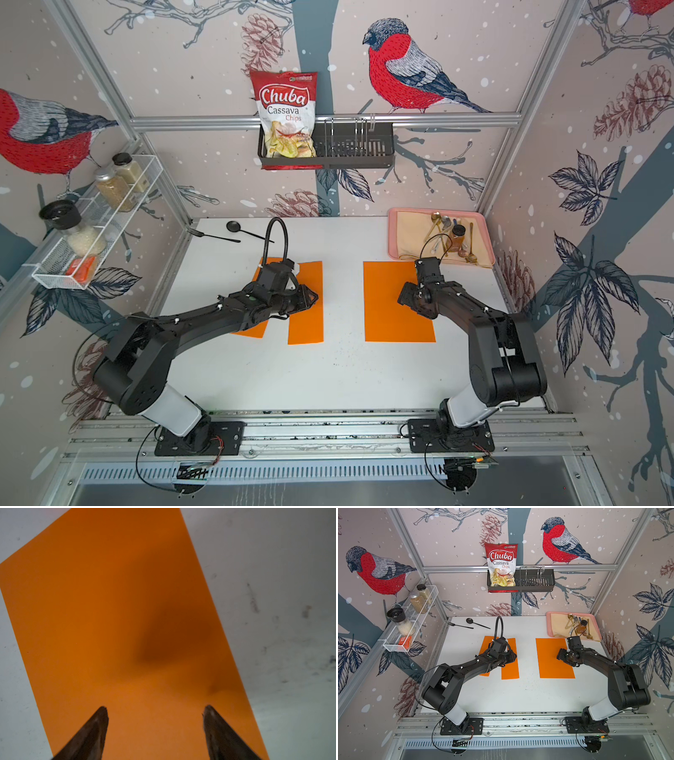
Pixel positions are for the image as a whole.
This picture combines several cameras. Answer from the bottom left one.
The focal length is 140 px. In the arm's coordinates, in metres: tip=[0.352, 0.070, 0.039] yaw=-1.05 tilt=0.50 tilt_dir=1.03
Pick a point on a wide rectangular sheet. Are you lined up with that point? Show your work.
Wide rectangular sheet: at (104, 617)
Where the gripper would land: (163, 693)
Offset right in the image ≈ -0.056 m
Offset up in the image ≈ 0.062 m
Image right, in the arm's axes = (cos(yaw), sin(yaw)) = (cos(-1.05), sin(-1.05)) = (0.498, -0.867)
Image up, in the arm's axes = (-sin(yaw), cos(yaw)) = (0.867, 0.498)
Move = offset right · image right + offset up · image up = -0.056 · (0.498, -0.867) + 0.062 · (0.867, 0.498) = (0.026, 0.079) m
Target = tip + move = (0.352, 0.070) + (0.026, 0.079) = (0.378, 0.149) m
Distance to move = √(0.026² + 0.079²) = 0.083 m
Lined up (within 0.02 m)? 0.083 ≥ 0.02, so no
